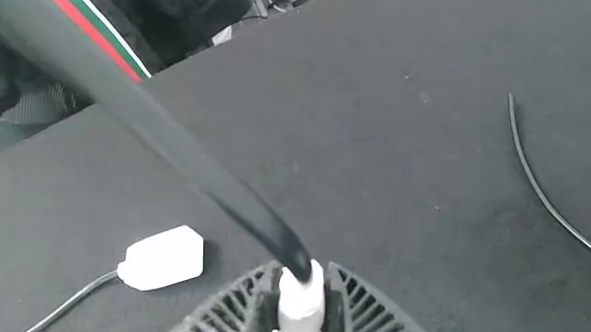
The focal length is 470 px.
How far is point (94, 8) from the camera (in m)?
0.569
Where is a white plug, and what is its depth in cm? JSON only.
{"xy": [301, 316], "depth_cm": 11.6}
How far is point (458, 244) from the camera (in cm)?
26.0
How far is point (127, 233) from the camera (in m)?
0.330
